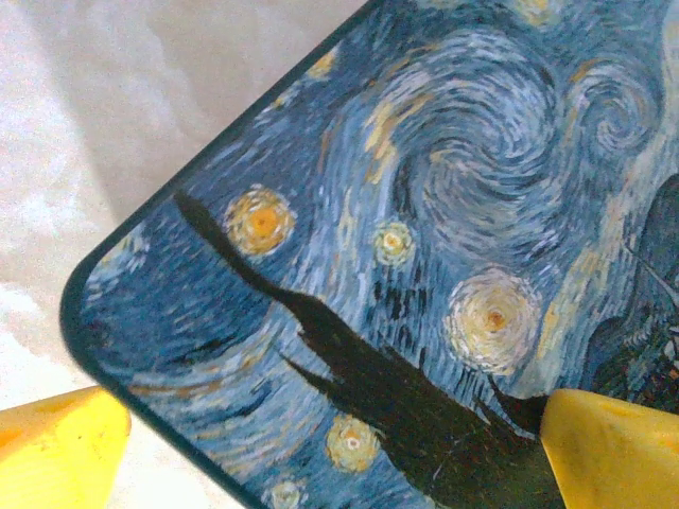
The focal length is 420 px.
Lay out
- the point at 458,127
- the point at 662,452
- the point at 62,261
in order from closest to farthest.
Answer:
the point at 662,452
the point at 458,127
the point at 62,261

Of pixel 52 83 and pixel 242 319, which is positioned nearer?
pixel 242 319

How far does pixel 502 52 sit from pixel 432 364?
72 mm

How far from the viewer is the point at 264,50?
0.519 ft

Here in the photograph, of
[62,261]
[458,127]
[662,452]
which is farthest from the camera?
[62,261]

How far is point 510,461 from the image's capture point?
0.094 m

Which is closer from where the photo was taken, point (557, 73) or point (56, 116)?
point (557, 73)

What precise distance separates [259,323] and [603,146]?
92 millimetres

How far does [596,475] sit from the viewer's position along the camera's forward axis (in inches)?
3.03

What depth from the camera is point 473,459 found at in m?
0.092

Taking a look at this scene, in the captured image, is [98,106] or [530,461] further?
[98,106]

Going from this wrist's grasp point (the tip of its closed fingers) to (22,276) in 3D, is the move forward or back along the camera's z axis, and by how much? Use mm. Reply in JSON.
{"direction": "forward", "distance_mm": 41}

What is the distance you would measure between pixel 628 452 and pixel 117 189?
15.5 centimetres

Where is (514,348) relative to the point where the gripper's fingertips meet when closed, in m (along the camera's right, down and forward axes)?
(0.040, -0.014, 0.001)

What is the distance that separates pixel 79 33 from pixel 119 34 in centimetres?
1.3

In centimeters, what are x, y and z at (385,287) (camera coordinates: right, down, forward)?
(1.1, 0.6, 9.0)

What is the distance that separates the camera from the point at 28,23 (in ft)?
0.458

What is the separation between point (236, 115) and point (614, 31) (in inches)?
4.64

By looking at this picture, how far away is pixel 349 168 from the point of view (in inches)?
3.48

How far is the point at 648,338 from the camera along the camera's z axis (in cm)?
10.1

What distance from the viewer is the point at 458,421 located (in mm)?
92

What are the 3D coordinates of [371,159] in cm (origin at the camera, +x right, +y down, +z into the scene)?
(0.8, -2.1, 8.9)

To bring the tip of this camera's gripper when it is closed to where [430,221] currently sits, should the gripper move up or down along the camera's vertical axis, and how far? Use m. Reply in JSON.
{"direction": "up", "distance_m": 0.042}

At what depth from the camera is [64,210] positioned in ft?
0.457

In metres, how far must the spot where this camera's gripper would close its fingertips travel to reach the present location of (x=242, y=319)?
0.030

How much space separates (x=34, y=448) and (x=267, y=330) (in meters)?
0.043

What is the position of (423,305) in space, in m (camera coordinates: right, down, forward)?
(0.020, 0.010, 0.091)
